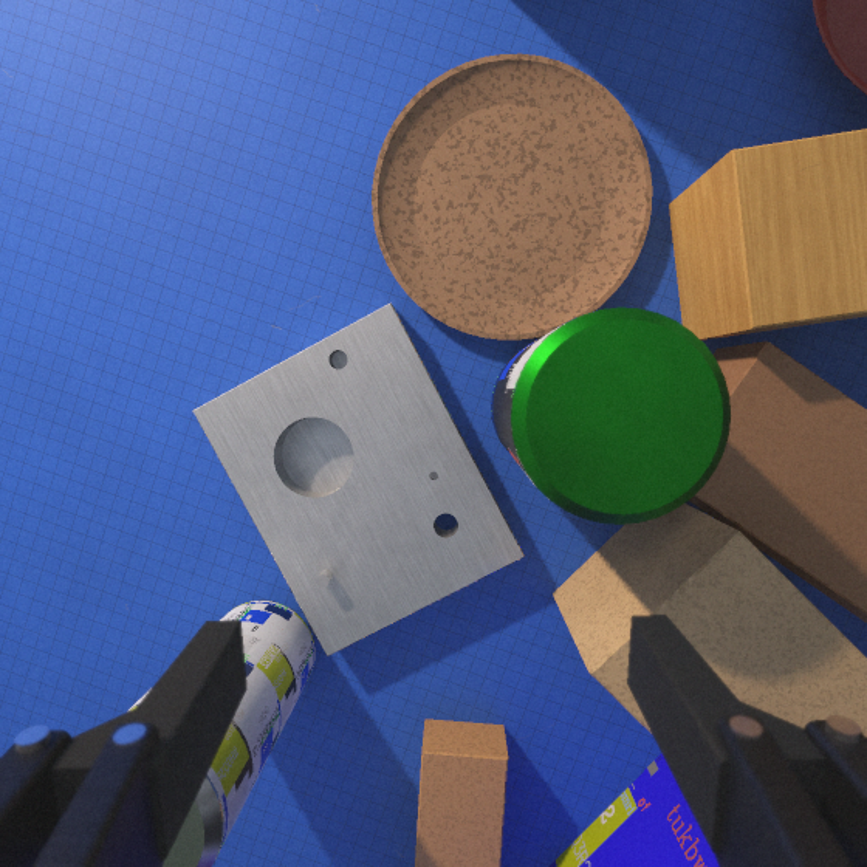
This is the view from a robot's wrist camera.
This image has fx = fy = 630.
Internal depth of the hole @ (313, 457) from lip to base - 14 millimeters
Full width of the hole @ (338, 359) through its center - 9 millimeters
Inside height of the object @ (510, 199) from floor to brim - 7 millimeters
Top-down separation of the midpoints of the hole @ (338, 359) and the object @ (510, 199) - 110 millimeters
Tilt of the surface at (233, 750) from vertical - 0 deg
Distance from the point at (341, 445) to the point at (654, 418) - 167 millimeters
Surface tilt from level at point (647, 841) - 90 deg
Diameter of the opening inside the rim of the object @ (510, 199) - 125 millimeters
